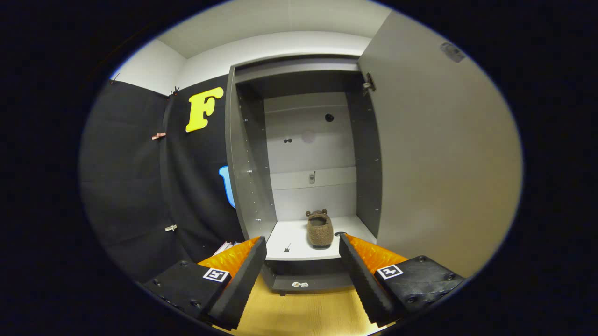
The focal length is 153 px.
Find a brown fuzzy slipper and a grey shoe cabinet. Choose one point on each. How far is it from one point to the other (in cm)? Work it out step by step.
Brown fuzzy slipper: pixel (319, 229), depth ≈ 40.1 cm
Grey shoe cabinet: pixel (248, 186), depth ≈ 38.7 cm
Difference across the image ≈ 23.5 cm
Depth difference = 40.1 - 38.7 = 1.4 cm
Straight-line distance = √(difference across the image² + depth difference²) = √(23.5² + 1.4²) = 23.5 cm
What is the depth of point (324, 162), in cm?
60.7
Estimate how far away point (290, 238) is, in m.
0.468
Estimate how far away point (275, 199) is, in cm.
63.0
